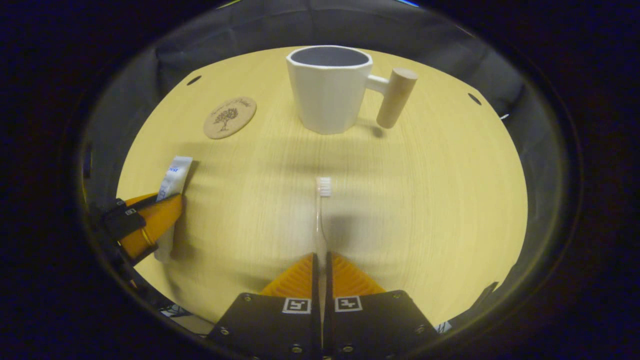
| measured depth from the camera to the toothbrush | 6.5 in. |
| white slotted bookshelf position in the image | No white slotted bookshelf in this image. |
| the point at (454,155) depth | 7.0 in. |
